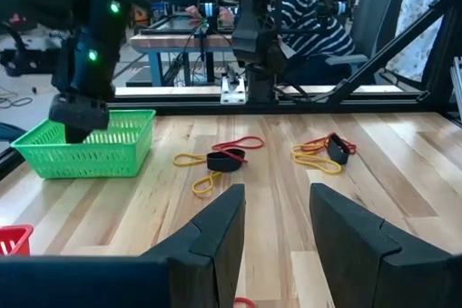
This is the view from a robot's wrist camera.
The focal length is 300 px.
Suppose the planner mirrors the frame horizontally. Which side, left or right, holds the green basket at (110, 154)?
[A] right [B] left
A
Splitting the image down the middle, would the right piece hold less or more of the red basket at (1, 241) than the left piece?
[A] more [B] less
B
